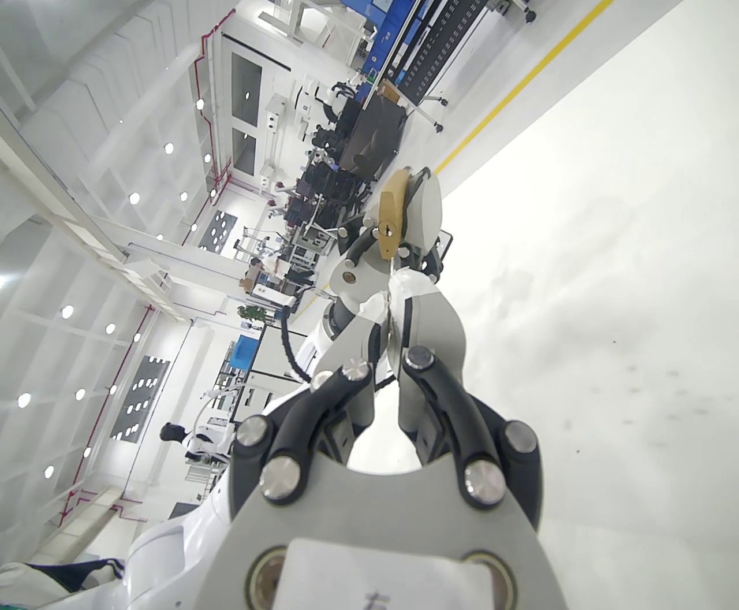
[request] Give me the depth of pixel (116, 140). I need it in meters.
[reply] 3.099m
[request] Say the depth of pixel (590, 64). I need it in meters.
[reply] 1.176m
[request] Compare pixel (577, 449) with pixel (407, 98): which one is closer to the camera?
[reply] Pixel (577, 449)
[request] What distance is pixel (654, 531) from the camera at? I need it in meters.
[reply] 0.159m
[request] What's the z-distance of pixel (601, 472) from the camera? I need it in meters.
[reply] 0.202m
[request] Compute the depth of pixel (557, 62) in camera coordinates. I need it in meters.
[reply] 1.388m
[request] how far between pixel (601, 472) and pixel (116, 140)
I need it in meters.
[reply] 4.849m
